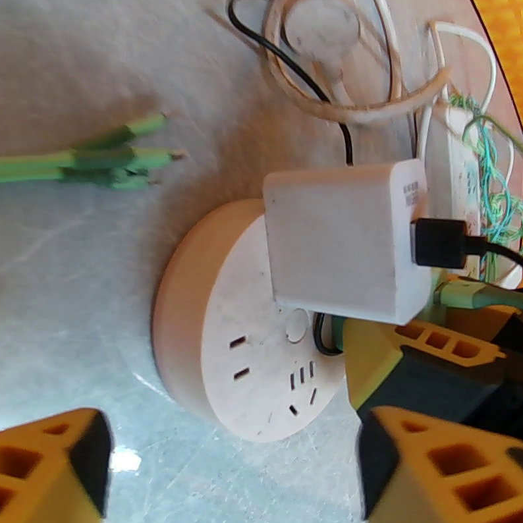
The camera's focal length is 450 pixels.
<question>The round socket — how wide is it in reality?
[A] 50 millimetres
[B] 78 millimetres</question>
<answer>[A] 50 millimetres</answer>
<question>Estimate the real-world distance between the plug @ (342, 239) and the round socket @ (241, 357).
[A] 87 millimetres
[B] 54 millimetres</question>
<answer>[B] 54 millimetres</answer>
